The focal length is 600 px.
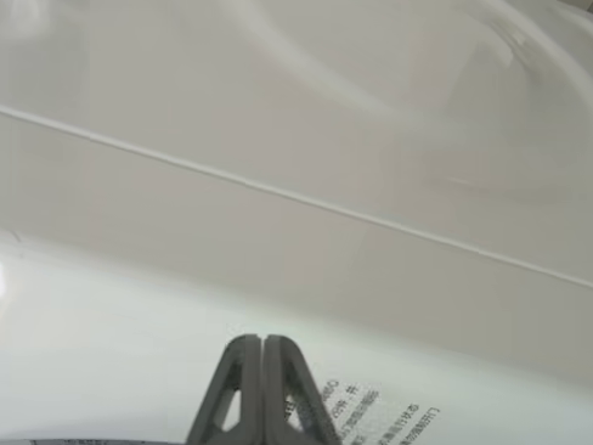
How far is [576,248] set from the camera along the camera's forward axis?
0.246 metres

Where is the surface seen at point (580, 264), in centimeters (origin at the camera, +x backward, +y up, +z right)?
(-23.7, -1.6, 10.6)

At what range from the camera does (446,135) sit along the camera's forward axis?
285 millimetres

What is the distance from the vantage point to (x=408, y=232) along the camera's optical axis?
0.217 meters

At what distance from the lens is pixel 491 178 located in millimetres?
267

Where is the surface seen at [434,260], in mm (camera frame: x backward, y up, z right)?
(-210, -13, 46)

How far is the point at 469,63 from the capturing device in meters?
0.367

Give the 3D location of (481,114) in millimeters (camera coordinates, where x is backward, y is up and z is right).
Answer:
(-315, 54, 92)

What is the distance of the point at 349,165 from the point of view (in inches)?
9.32

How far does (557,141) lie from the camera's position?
0.320 meters

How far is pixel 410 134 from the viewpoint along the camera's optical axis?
275 millimetres

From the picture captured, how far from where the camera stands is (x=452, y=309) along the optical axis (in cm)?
19.3
